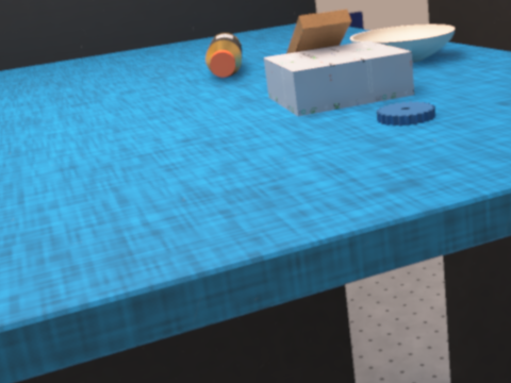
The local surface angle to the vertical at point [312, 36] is 55°.
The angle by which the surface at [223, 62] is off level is 90°.
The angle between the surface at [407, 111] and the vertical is 89°.
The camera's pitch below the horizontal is 19°.
